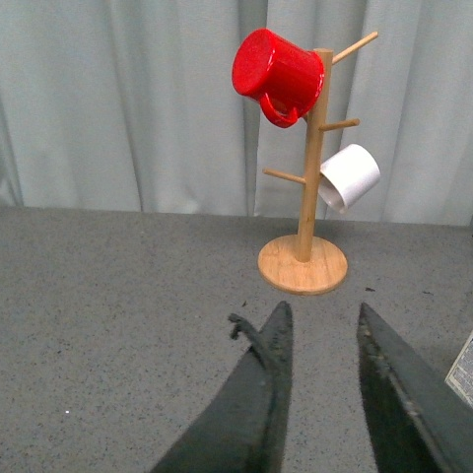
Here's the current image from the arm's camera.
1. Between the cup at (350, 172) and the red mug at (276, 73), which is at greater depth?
cup
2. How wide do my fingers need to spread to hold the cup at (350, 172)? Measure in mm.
63
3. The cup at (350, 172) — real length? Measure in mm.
90
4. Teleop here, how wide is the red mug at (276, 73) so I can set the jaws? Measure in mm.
93
